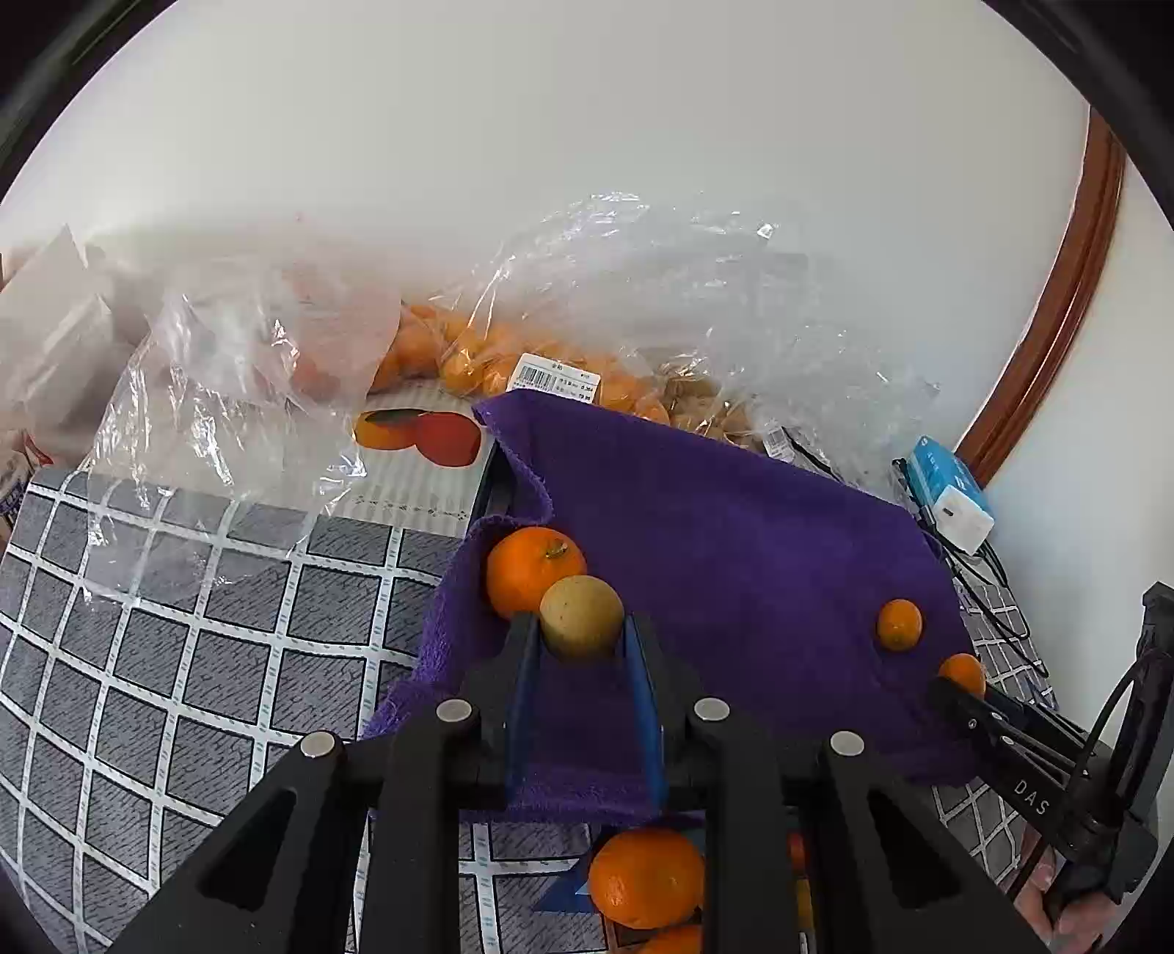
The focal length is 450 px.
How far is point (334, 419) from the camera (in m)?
0.176
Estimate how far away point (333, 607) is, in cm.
16.1
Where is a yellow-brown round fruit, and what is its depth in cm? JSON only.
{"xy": [580, 610], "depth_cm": 11.2}
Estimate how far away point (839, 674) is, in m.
0.208
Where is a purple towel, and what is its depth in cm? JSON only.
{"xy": [764, 571], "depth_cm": 25.0}
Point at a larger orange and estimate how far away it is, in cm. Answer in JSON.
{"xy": [532, 558], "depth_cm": 16.8}
